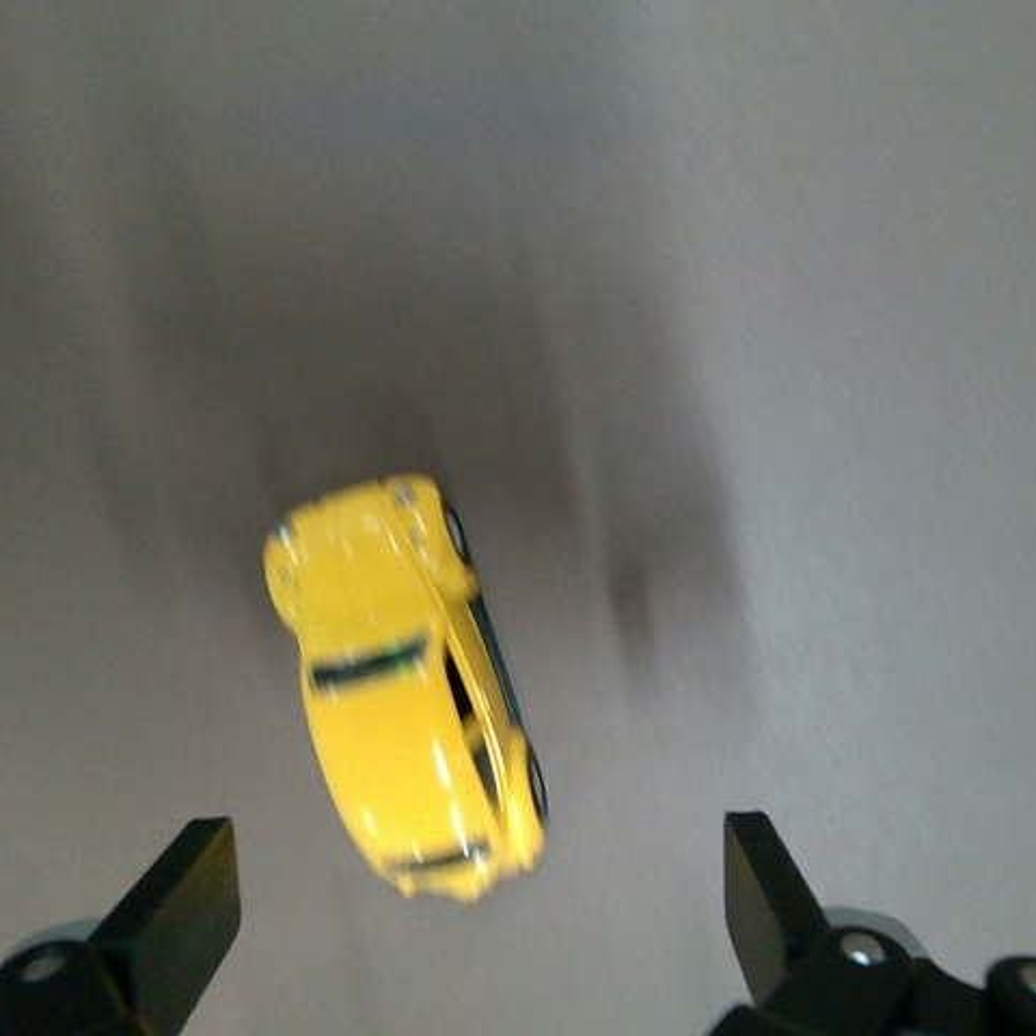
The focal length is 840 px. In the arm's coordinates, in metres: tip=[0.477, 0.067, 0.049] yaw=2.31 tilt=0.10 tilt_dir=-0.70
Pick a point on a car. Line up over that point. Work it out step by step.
Car: pixel (415, 724)
Spot straight below the gripper: (497, 782)
Error right in the picture ≈ -0.016 m
Error up in the picture ≈ 0.016 m
Picture right, in the arm's axes = (cos(yaw), sin(yaw)) = (cos(2.31), sin(2.31)) = (-0.674, 0.739)
Picture up, in the arm's axes = (-sin(yaw), cos(yaw)) = (-0.739, -0.674)
Move = error right × picture right + error up × picture up = -0.016 × (-0.674, 0.739) + 0.016 × (-0.739, -0.674) = (-0.001, -0.023) m
Goal = tip + move = (0.477, 0.067) + (-0.001, -0.023) = (0.476, 0.044) m
Length of the move = √((-0.001)² + (-0.023)²) = 0.023 m
Lined up before moving (within 0.02 m)? 0.023 ≥ 0.02, so no
